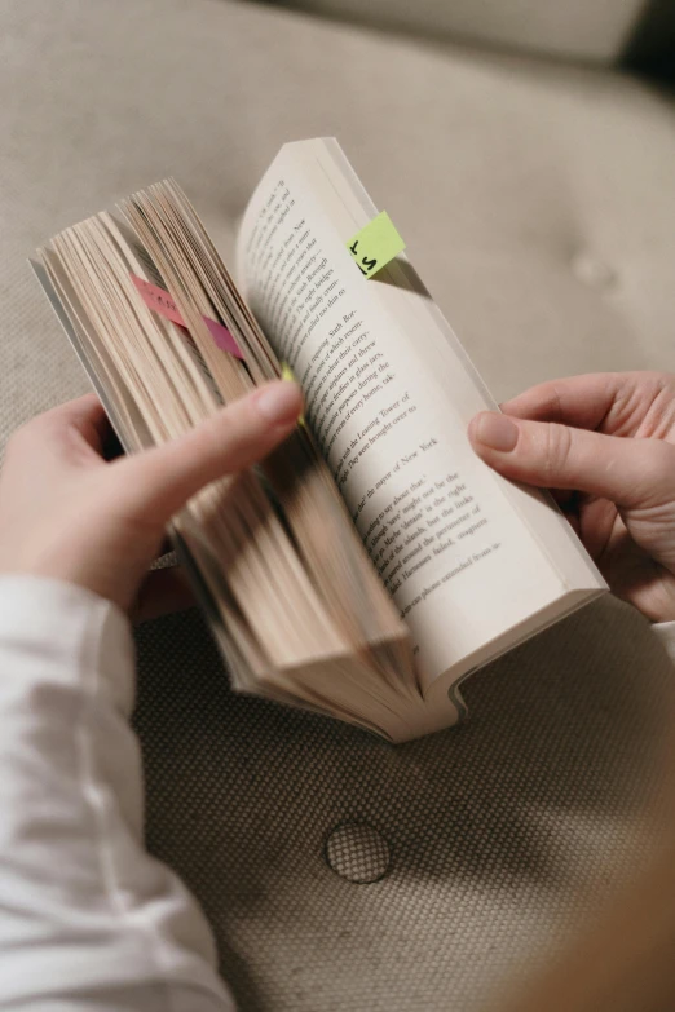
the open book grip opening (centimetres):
10.5
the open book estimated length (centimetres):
18.5
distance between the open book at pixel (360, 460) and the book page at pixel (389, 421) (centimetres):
1.7
